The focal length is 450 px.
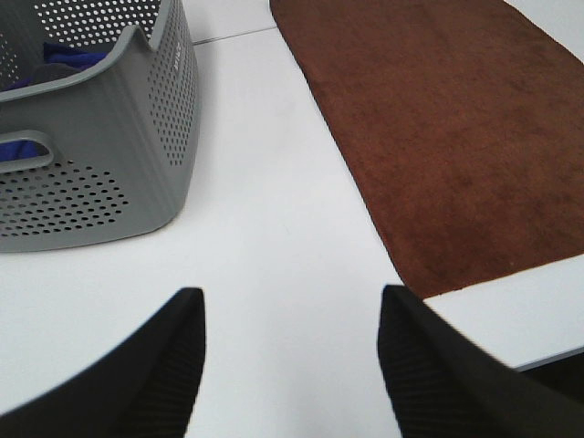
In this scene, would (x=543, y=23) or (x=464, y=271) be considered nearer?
(x=464, y=271)

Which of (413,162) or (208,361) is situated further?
(413,162)

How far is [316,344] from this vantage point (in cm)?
37.1

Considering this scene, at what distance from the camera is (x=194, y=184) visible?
0.503m

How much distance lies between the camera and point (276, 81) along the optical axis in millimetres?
614

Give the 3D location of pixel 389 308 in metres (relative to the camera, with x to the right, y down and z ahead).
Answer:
(0.024, 0.026, 0.109)

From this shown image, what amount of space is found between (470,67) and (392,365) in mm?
563

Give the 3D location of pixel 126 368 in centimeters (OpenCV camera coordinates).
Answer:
(-2.8, 2.9, 7.9)

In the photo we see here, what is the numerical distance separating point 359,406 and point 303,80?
41.7 centimetres

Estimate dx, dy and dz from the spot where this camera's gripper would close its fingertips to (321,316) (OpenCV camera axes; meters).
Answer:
(0.027, 0.069, 0.266)

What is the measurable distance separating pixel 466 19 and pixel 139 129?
516mm

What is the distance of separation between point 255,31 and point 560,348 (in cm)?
57.9

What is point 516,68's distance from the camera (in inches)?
22.59

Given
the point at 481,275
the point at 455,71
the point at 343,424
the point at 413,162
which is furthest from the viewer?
the point at 455,71

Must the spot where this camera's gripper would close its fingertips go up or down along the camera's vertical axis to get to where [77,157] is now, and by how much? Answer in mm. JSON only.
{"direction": "up", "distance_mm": 65}

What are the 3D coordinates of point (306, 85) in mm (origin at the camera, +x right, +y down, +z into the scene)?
(21, -152, 601)

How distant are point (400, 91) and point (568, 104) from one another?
7.46 inches

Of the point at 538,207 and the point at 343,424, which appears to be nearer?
the point at 343,424

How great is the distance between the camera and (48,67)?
51.0 centimetres

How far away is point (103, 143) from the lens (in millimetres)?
358

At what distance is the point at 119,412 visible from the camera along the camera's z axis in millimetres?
65

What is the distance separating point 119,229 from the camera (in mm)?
445

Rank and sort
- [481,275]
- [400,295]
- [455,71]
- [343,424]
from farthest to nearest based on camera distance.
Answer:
[455,71]
[481,275]
[343,424]
[400,295]

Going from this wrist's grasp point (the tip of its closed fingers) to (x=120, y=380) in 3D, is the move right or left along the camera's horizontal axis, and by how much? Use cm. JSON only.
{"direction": "left", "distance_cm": 2.8}

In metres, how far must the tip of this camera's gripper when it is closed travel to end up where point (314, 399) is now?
0.254

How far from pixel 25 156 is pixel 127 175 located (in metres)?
0.078

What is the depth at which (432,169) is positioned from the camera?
0.479 m
